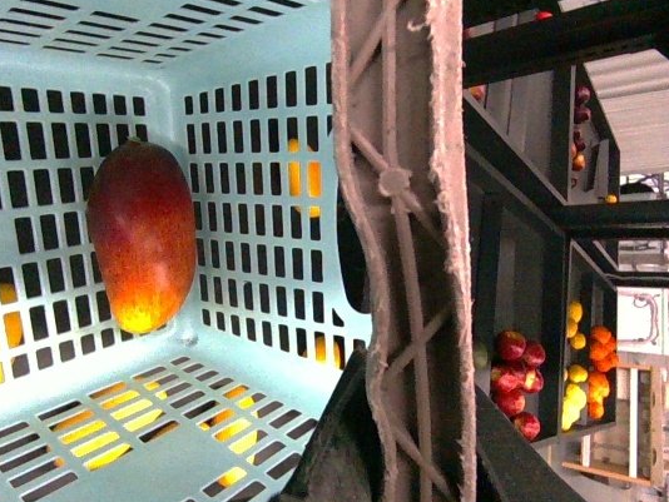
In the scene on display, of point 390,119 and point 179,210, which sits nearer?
point 390,119

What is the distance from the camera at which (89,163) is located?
0.312 m

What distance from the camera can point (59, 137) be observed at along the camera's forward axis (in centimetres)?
29.8

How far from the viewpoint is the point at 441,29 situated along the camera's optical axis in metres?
0.065

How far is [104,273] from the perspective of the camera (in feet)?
1.013

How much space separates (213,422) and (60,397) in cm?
9.8

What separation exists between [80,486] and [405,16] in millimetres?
268

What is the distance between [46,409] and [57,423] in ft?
0.049

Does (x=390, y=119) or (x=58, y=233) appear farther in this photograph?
(x=58, y=233)

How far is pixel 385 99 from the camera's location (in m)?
0.067

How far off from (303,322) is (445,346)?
253 millimetres

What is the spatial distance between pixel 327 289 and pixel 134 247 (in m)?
0.116

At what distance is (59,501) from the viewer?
237mm

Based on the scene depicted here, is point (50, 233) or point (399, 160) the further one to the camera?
point (50, 233)

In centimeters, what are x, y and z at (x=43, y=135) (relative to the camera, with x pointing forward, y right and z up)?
(29.1, -16.7, 6.6)

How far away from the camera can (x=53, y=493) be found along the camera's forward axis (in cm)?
24.1

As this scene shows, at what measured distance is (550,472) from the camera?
0.066m

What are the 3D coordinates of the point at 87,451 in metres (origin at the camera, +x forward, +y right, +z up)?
(0.274, -0.135, -0.110)

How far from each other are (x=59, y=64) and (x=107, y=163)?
0.060m

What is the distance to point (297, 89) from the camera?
287 millimetres

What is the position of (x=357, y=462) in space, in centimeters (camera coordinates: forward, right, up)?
(6.8, 0.3, -2.9)
